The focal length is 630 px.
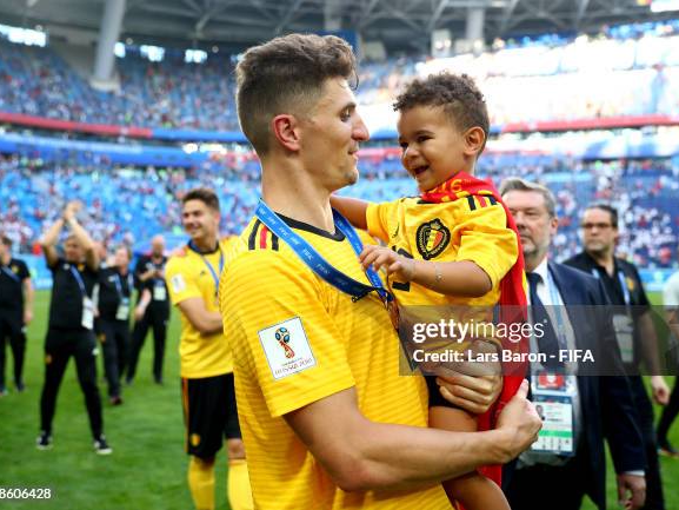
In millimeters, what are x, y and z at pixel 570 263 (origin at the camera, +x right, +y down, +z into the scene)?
(1890, 68, 5176)

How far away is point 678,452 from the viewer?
6.63m

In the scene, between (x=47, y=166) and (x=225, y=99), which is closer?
(x=47, y=166)

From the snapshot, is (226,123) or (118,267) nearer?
(118,267)

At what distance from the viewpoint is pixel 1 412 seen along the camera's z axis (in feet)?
26.9

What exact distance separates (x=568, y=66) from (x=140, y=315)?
4125 centimetres

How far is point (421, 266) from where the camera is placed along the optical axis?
190 centimetres

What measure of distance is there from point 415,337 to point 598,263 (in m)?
3.71

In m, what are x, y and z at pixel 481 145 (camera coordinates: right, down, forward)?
(0.55, -0.42, 2.45)

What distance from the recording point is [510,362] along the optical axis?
200cm

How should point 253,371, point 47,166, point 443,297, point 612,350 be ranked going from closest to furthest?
point 253,371 → point 443,297 → point 612,350 → point 47,166

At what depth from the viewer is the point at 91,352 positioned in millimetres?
6841

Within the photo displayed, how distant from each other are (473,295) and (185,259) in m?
3.66

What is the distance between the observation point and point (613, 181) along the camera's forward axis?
1445 inches

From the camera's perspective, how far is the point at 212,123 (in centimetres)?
5007

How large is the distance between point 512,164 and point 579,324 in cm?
3908

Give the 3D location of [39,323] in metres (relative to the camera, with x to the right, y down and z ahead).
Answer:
(-8.13, 1.85, 16.99)

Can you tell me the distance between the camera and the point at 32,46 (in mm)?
46373

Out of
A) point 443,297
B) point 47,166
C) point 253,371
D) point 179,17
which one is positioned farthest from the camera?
point 179,17

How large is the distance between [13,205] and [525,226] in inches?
1402

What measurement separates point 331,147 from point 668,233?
36.2 m

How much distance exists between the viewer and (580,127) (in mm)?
42545
